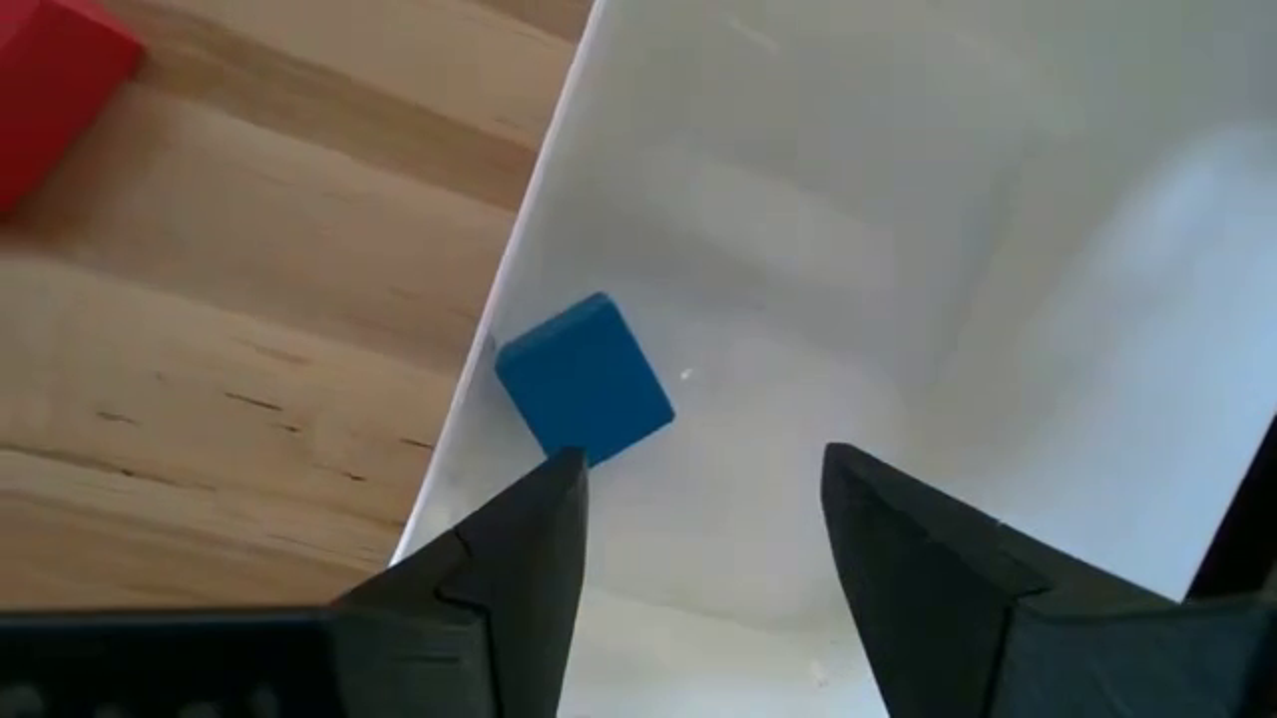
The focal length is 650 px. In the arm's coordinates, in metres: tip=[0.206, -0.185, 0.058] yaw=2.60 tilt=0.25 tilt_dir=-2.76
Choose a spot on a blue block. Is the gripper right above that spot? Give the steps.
Blue block: at (573, 369)
Where the gripper would land: (671, 414)
Gap right in the picture ≈ -0.022 m
Gap up in the picture ≈ 0.011 m
Picture right, in the arm's axes = (cos(yaw), sin(yaw)) = (cos(2.60), sin(2.60)) = (-0.857, 0.516)
Picture up, in the arm's axes = (-sin(yaw), cos(yaw)) = (-0.516, -0.857)
Move = gap right × picture right + gap up × picture up = -0.022 × (-0.857, 0.516) + 0.011 × (-0.516, -0.857) = (0.013, -0.021) m
New position = tip + move = (0.206, -0.185) + (0.013, -0.021) = (0.219, -0.206) m
Distance to move = √(0.013² + (-0.021)²) = 0.025 m
Lined up (within 0.02 m)? 0.025 ≥ 0.02, so no
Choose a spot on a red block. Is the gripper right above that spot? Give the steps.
Red block: at (68, 50)
Where the gripper would land: (671, 414)
Gap right in the picture ≈ -0.119 m
Gap up in the picture ≈ 0.075 m
Picture right, in the arm's axes = (cos(yaw), sin(yaw)) = (cos(2.60), sin(2.60)) = (-0.857, 0.516)
Picture up, in the arm's axes = (-sin(yaw), cos(yaw)) = (-0.516, -0.857)
Move = gap right × picture right + gap up × picture up = -0.119 × (-0.857, 0.516) + 0.075 × (-0.516, -0.857) = (0.063, -0.126) m
New position = tip + move = (0.206, -0.185) + (0.063, -0.126) = (0.269, -0.311) m
Distance to move = √(0.063² + (-0.126)²) = 0.141 m
Lined up (within 0.02 m)? 0.141 ≥ 0.02, so no
